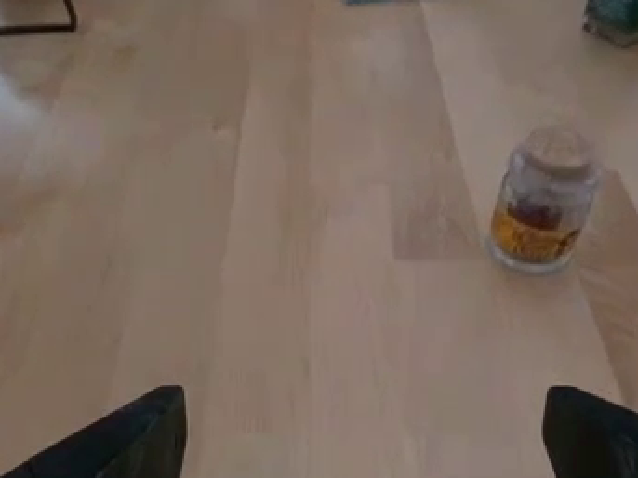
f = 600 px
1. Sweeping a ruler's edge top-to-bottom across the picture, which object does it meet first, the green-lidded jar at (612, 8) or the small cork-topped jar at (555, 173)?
The green-lidded jar.
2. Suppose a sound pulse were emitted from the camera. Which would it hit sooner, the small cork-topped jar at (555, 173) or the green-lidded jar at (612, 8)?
The small cork-topped jar.
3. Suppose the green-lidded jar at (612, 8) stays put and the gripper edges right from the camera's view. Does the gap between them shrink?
Yes.
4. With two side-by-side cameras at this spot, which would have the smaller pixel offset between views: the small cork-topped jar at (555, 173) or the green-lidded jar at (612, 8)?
The green-lidded jar.
